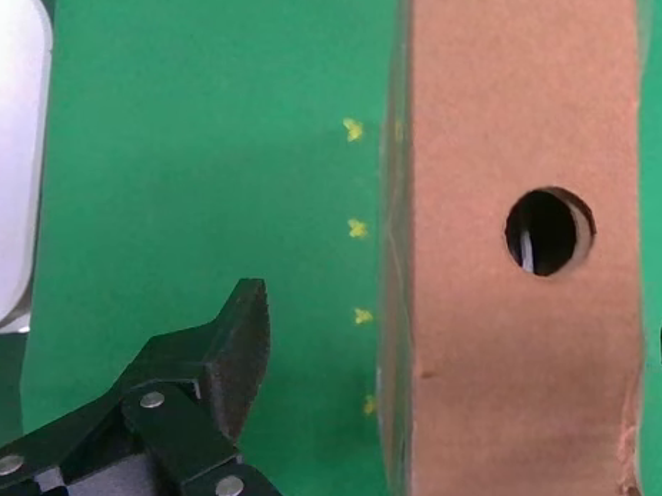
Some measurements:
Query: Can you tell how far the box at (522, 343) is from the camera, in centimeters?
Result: about 13 centimeters
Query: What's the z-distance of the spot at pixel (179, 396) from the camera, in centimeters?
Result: about 11 centimeters
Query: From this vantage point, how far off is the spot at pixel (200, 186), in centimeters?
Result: about 39 centimeters
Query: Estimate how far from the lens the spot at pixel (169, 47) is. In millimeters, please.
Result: about 399 millimeters
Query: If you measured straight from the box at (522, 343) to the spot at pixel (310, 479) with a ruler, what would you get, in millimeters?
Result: about 267 millimeters
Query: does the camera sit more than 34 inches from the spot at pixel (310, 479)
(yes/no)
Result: no
